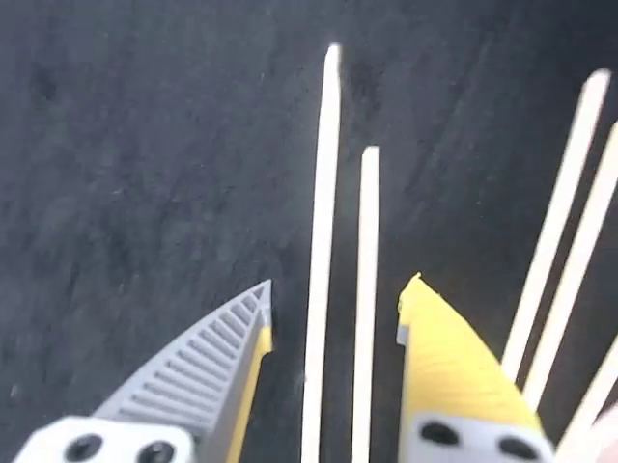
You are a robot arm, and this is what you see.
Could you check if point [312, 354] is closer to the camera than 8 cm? No.
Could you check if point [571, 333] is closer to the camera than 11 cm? No.
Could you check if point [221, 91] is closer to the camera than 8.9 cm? No.
